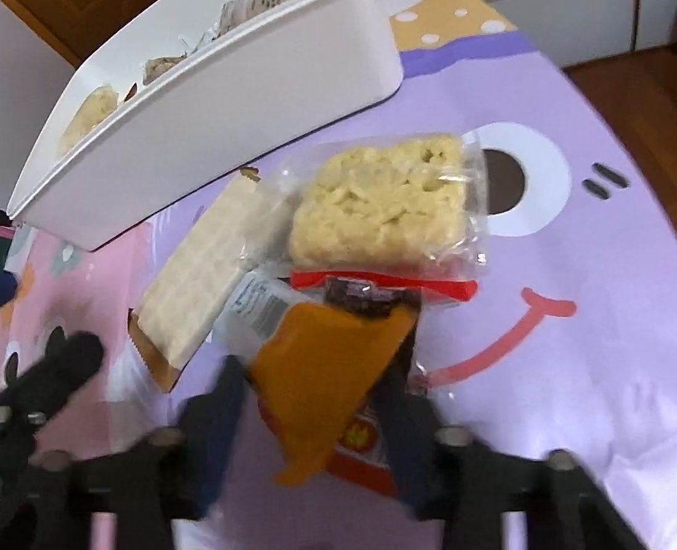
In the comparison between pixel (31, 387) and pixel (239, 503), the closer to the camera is pixel (31, 387).
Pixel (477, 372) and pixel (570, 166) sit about 107 mm from each other.
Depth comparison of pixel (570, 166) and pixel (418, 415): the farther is pixel (570, 166).
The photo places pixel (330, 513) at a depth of 134 mm.
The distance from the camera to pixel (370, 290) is 141 mm.
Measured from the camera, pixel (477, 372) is 137 mm away.
